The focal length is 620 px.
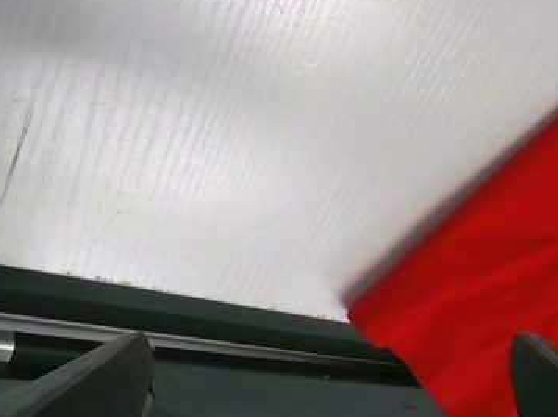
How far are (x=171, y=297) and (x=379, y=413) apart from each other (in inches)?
6.75

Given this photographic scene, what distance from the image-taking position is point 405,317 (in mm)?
315

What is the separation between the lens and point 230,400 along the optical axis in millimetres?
321

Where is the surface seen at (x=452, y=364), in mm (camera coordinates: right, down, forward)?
(102, 92, 347)

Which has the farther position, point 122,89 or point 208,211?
point 208,211

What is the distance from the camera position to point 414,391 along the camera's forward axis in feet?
1.233

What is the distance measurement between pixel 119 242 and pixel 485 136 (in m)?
0.170

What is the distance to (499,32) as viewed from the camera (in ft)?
0.845

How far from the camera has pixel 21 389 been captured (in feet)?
0.348

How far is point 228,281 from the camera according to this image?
0.282m

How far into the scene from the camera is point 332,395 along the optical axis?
13.73 inches

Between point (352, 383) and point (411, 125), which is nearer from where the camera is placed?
point (411, 125)

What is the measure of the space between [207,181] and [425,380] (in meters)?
0.182

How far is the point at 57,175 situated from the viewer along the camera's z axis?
0.231 meters

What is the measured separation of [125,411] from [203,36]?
0.449 feet

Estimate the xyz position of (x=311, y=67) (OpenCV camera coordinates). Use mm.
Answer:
(13, -53, 241)

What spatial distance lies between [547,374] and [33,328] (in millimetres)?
221

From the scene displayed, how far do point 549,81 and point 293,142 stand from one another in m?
0.126

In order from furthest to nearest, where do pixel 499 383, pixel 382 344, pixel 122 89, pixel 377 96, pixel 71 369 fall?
pixel 499 383 → pixel 382 344 → pixel 377 96 → pixel 122 89 → pixel 71 369

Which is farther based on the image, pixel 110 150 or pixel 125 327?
pixel 125 327

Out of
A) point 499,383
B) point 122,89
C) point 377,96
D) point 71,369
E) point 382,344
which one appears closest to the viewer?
point 71,369

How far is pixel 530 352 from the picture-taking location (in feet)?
0.419

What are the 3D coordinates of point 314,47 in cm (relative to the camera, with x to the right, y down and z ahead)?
(1.4, -6.0, 23.7)
